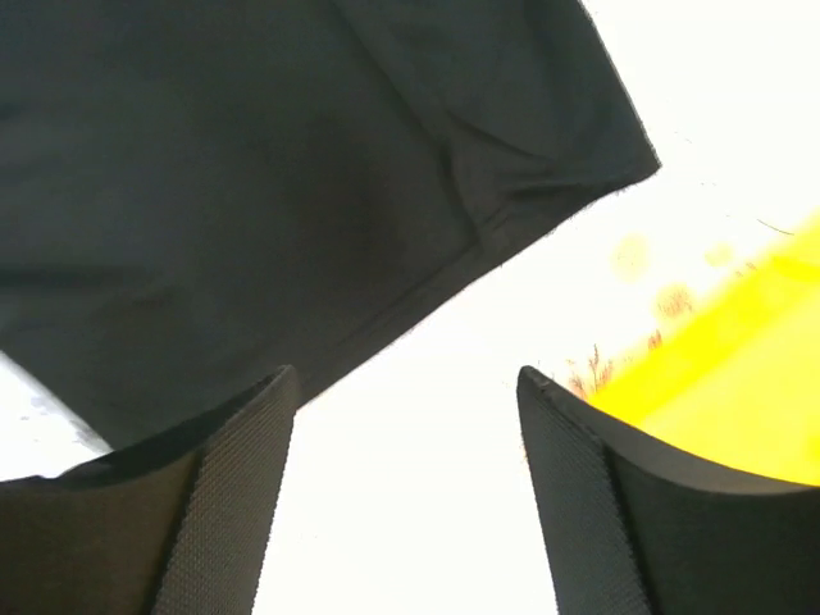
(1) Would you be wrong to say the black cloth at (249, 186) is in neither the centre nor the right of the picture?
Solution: no
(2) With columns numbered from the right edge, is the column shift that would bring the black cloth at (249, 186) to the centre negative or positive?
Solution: negative
